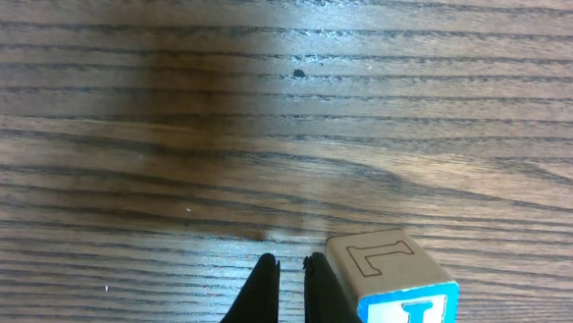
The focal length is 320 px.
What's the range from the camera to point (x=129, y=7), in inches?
Around 3.2 in.

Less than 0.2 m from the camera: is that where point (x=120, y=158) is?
Yep.

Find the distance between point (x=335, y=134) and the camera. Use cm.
Around 10.1 cm.

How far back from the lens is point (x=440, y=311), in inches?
Around 3.5 in.

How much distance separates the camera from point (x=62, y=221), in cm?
Around 9.5 cm.

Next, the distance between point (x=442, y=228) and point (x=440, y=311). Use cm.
Around 3.7 cm.

